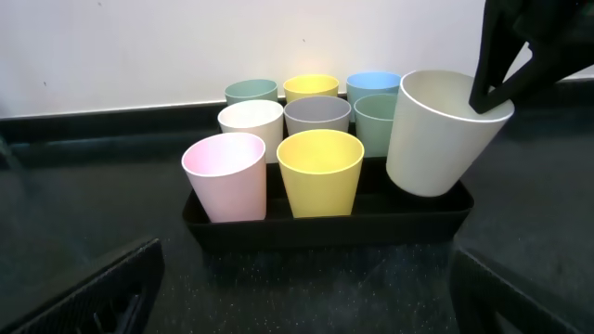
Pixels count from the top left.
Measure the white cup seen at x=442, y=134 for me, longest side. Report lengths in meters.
around 0.100 m

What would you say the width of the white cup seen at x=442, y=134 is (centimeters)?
roughly 6.8 cm

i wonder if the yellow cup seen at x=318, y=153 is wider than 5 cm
Yep.

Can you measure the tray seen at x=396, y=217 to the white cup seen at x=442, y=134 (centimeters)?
About 8.5 cm.

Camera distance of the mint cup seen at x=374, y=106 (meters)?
Roughly 0.377 m.

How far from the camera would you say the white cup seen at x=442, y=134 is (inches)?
I'd estimate 8.1 in.

